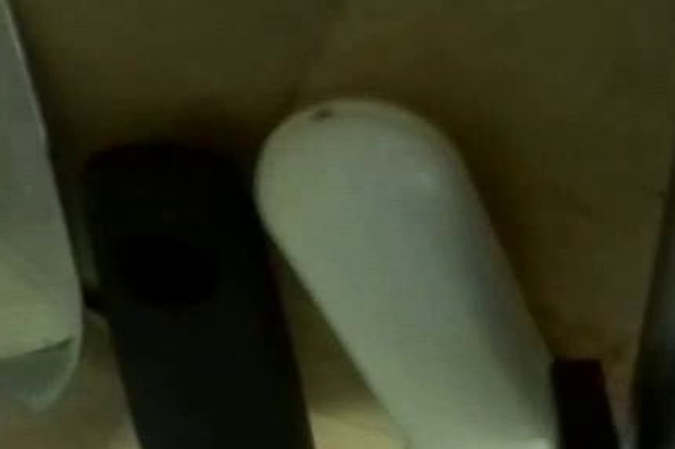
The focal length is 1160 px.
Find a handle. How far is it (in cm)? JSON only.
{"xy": [182, 246], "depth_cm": 15.7}
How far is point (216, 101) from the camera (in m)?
0.154
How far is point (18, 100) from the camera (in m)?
0.151
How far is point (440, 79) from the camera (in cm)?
14.9
